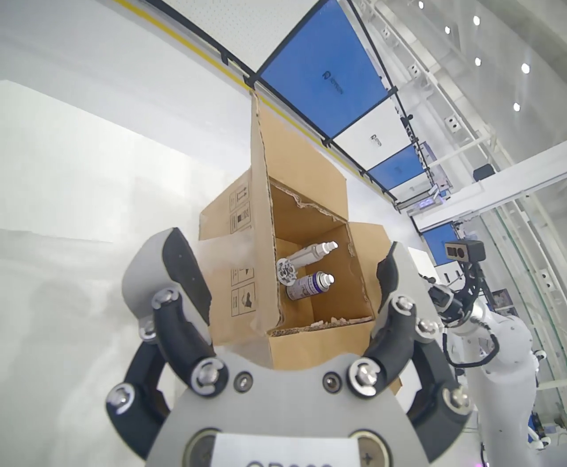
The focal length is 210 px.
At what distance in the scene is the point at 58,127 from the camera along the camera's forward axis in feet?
0.937

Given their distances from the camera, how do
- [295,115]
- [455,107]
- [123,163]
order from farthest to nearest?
1. [455,107]
2. [295,115]
3. [123,163]

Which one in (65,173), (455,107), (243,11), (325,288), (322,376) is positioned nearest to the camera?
(322,376)

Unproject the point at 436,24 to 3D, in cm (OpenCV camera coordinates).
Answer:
(357.5, -507.3, 454.2)

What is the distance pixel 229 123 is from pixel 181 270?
1.833m

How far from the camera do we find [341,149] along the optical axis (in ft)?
10.834

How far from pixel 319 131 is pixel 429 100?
14.517 ft

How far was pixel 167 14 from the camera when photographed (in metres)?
1.528

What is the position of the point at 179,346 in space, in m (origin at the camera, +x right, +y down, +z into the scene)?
(-0.035, 0.037, 0.067)

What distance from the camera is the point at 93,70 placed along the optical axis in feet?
3.196

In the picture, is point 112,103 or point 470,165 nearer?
point 112,103

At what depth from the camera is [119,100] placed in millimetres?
1027

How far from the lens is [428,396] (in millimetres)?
65

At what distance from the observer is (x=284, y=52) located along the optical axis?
191.9 cm

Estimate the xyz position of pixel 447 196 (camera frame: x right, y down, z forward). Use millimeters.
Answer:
(3894, -926, 5036)

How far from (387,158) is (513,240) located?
14.312ft

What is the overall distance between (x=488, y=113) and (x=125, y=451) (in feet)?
25.669

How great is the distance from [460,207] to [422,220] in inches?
34.13

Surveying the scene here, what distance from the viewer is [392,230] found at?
404.6 cm

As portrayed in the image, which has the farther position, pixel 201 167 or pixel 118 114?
pixel 118 114

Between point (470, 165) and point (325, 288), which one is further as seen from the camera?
point (470, 165)

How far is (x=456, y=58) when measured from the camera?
489.1 centimetres

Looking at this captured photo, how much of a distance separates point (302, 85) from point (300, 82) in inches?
2.03
